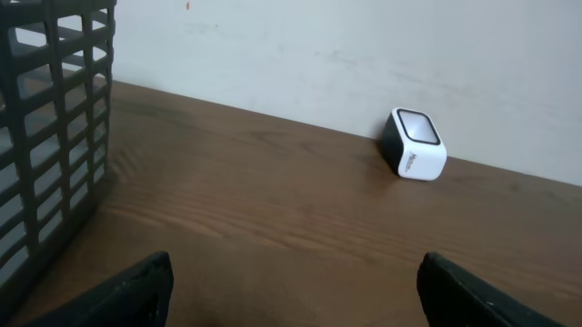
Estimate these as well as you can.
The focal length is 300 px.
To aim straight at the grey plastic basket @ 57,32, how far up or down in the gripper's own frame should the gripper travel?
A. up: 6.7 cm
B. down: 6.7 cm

A.

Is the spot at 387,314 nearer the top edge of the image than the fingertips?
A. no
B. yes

A.

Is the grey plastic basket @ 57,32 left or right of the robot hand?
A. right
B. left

B.

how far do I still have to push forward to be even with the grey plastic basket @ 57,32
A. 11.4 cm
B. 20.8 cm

A.

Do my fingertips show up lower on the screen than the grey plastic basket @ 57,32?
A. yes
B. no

A.

